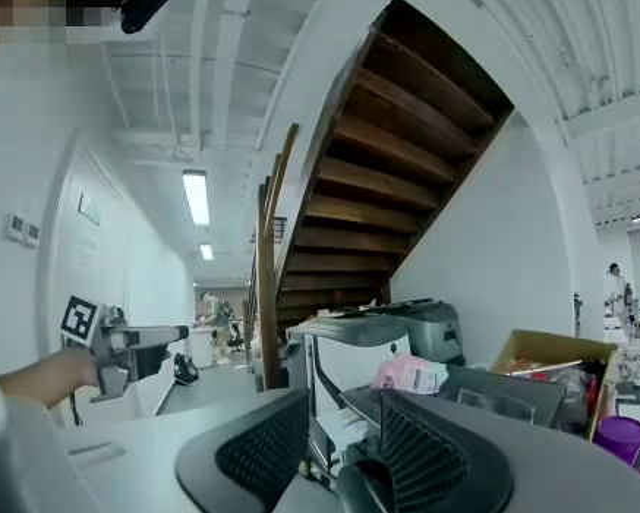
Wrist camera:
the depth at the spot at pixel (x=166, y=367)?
It's 8.8 feet away.
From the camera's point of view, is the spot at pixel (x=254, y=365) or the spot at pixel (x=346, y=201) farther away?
The spot at pixel (x=254, y=365) lies farther out.
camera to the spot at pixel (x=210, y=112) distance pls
The depth is 4.2 feet.
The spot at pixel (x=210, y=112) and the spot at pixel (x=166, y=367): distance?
approx 10.6 feet
